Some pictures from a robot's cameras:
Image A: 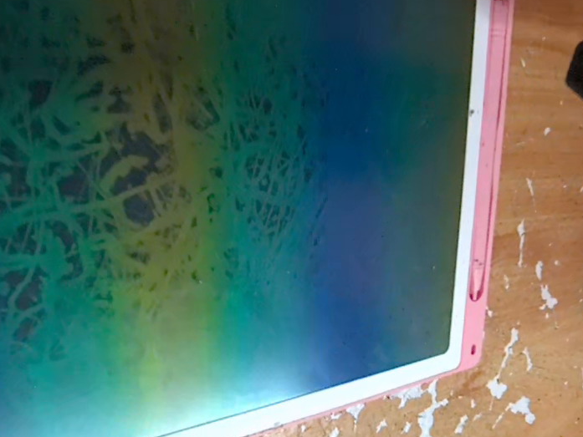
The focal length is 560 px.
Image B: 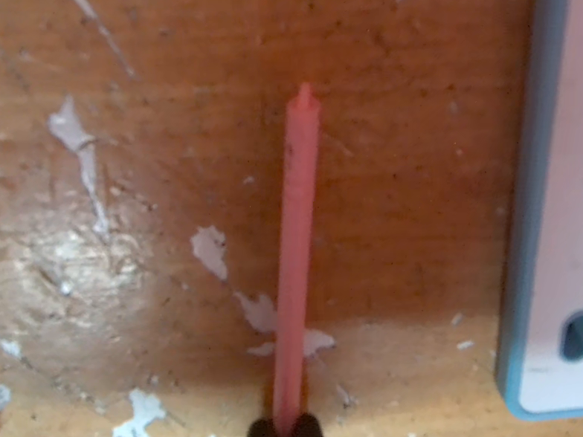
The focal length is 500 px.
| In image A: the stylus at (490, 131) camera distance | 25 centimetres |
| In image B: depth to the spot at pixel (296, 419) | 9 centimetres |
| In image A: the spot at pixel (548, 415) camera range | 32 centimetres |
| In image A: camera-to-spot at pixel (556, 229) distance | 30 centimetres |
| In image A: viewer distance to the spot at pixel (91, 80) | 16 centimetres |
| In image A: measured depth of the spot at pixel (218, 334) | 19 centimetres |
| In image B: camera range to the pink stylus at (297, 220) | 8 centimetres |
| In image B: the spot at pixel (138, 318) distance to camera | 9 centimetres |
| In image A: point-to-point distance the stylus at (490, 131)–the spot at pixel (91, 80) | 17 centimetres |
